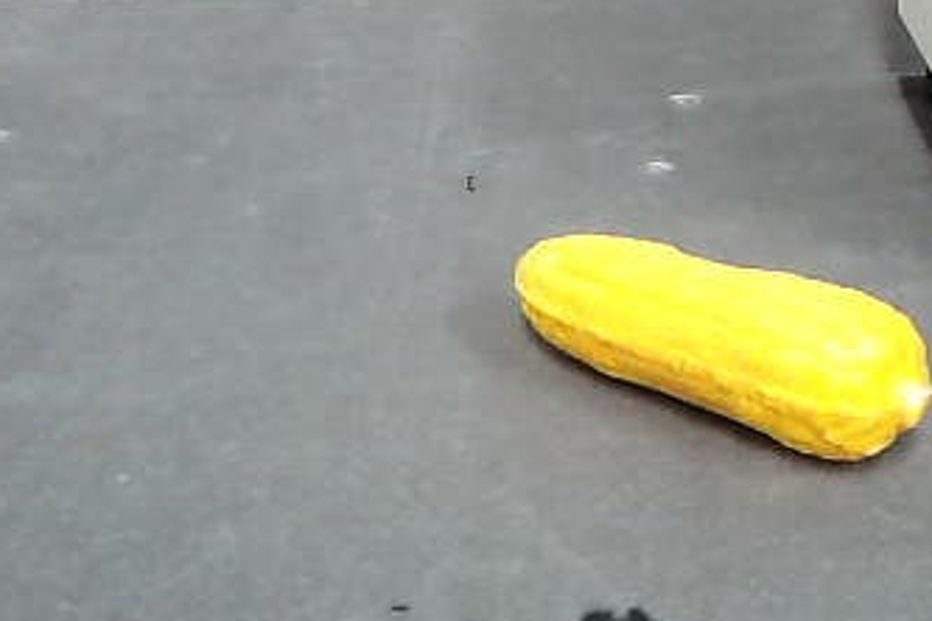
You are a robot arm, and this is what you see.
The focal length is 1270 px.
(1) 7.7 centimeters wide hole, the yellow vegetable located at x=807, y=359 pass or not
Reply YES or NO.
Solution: YES.
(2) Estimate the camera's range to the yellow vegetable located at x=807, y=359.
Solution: 0.328 meters.
